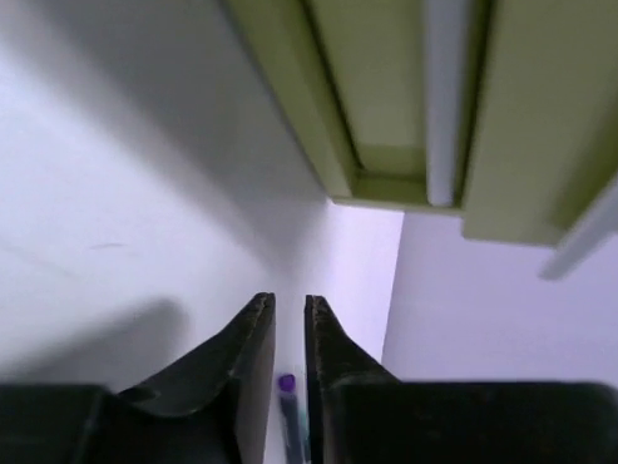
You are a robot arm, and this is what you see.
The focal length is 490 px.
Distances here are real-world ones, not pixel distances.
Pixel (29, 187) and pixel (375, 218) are 43.7 cm apart.
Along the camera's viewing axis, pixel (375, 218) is 51.6 cm out.
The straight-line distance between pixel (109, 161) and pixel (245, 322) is 5.1 cm.
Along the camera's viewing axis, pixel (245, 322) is 11.4 cm out.
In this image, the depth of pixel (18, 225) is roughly 9.6 cm.
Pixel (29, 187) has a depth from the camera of 9.8 cm.
